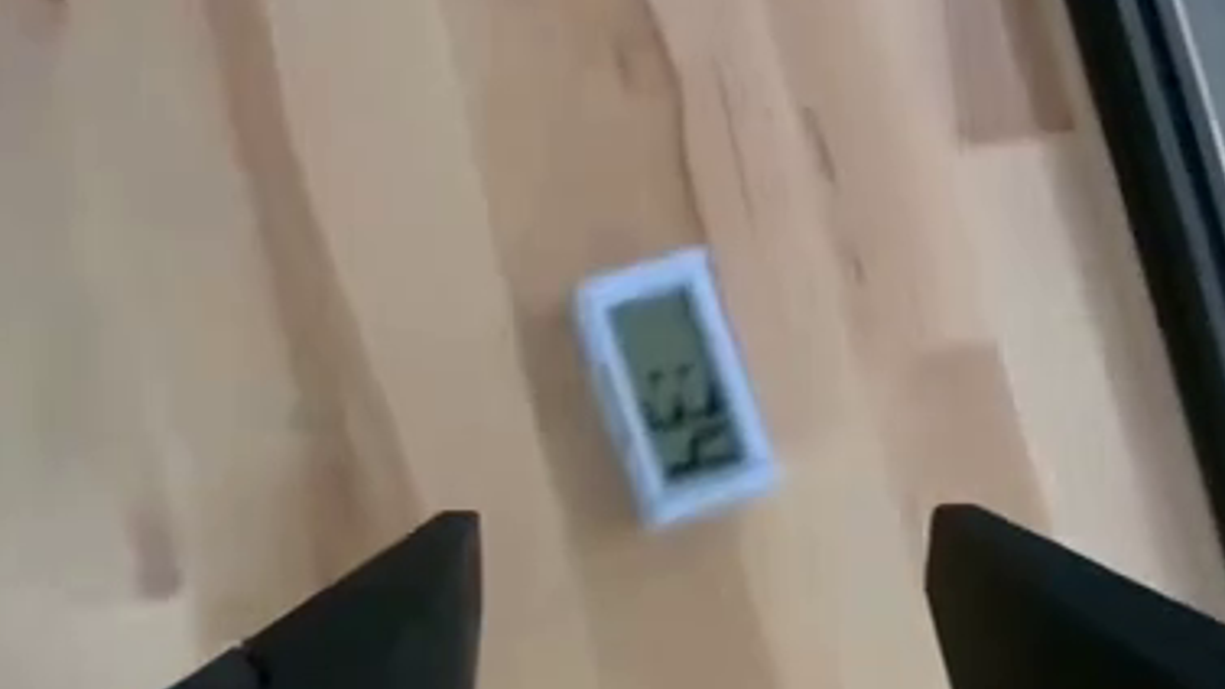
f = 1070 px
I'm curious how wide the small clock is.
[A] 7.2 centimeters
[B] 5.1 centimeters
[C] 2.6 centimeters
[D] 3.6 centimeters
D
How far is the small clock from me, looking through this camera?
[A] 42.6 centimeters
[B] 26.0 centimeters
B
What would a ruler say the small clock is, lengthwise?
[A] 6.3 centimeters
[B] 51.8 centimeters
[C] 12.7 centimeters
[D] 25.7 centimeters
A
